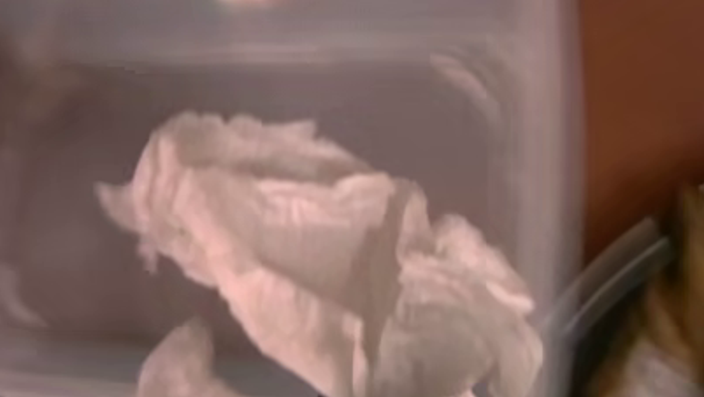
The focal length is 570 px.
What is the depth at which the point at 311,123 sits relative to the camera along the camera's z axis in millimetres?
311

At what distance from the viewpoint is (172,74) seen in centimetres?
33.9

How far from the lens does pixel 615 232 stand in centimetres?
26.5

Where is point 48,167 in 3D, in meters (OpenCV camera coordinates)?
(-0.182, -0.019, 0.348)

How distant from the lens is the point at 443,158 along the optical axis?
0.29 m

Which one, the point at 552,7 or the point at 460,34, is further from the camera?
the point at 460,34

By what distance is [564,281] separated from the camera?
26.6 cm

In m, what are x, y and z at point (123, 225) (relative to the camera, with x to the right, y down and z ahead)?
(-0.128, 0.015, 0.326)

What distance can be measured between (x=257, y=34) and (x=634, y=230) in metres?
0.22

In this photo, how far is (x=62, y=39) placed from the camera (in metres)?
0.35

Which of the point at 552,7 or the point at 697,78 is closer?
the point at 552,7

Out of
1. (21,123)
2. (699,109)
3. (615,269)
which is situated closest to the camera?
(615,269)

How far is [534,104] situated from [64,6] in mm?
250

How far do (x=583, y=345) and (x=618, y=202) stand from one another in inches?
2.76

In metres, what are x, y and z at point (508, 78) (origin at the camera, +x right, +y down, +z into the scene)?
(0.079, -0.061, 0.285)

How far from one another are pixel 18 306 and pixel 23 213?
55 millimetres

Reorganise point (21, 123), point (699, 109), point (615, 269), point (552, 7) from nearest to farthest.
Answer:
point (552, 7)
point (615, 269)
point (699, 109)
point (21, 123)

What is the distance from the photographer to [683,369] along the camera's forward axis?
0.22m

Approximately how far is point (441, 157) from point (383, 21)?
0.07 meters

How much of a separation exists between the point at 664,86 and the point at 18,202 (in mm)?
367

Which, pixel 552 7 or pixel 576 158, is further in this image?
pixel 576 158

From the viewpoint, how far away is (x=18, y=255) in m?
0.34

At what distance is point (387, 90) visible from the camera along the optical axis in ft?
0.99
